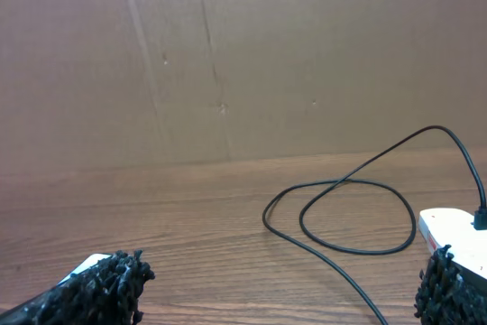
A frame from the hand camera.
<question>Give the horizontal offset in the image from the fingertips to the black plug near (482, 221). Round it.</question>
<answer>20 centimeters to the right</answer>
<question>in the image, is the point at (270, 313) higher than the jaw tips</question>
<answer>no</answer>
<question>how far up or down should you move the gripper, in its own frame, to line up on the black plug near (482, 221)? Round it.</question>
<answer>10 centimeters down</answer>
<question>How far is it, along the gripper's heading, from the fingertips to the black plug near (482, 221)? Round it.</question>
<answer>around 17 centimeters</answer>
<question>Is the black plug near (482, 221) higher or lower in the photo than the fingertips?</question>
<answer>higher</answer>
